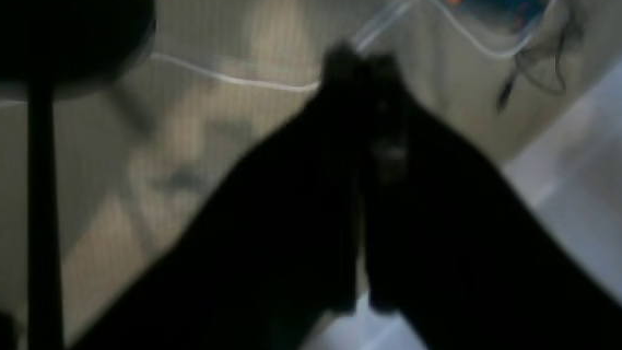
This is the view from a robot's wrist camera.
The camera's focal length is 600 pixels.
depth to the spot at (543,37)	33.4 inches
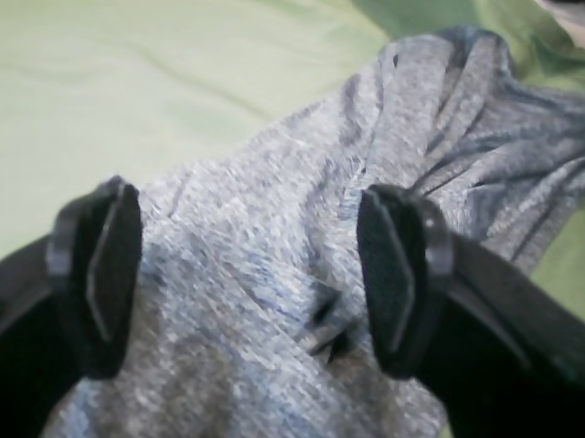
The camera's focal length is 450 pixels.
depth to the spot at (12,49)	10.6 inches
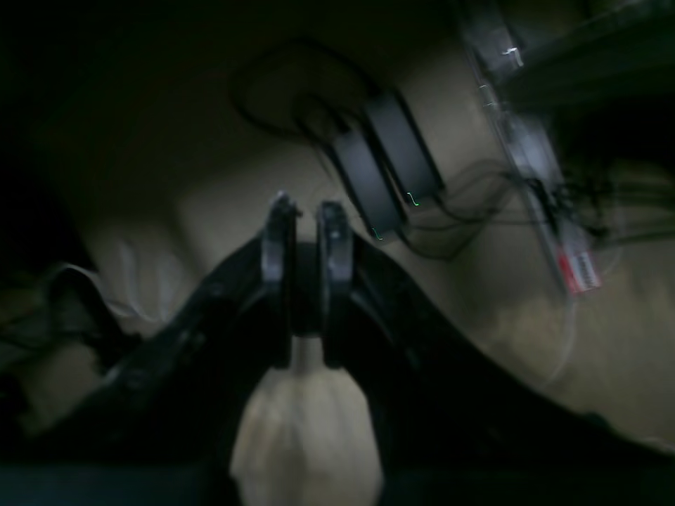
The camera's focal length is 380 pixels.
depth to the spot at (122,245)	19.6 inches
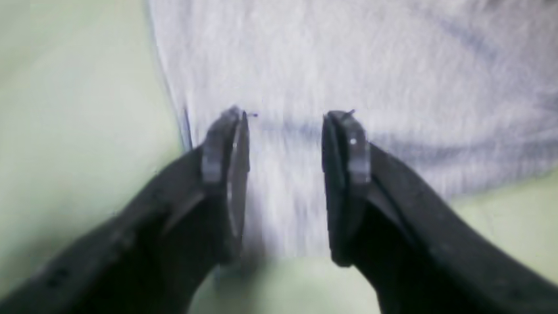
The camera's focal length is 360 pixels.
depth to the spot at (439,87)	12.0 inches
